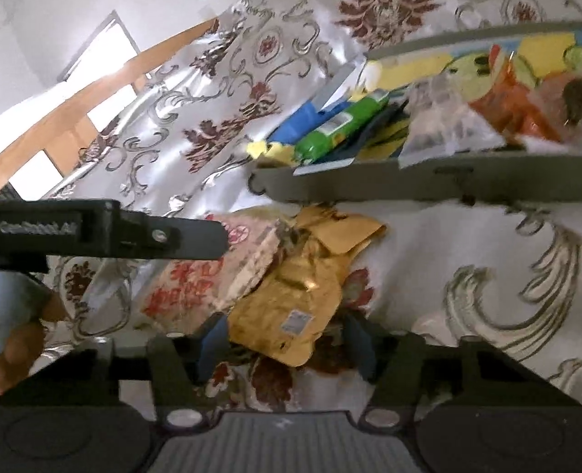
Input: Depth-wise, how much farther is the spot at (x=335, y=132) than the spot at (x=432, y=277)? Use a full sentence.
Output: The offset in depth of the spot at (x=335, y=132) relative to the spot at (x=432, y=277) is 8.6 cm.
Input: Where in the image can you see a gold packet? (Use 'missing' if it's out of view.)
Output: (x=294, y=312)
